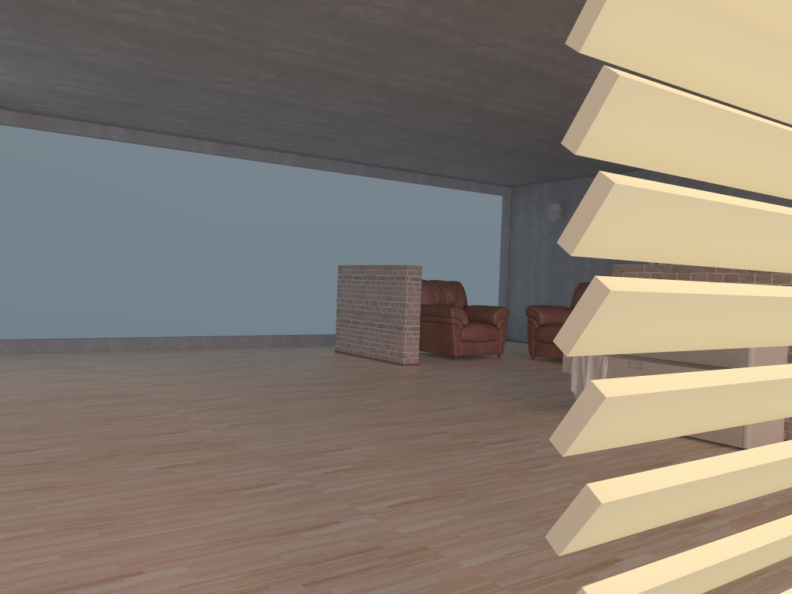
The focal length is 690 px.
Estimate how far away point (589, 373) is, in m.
4.353
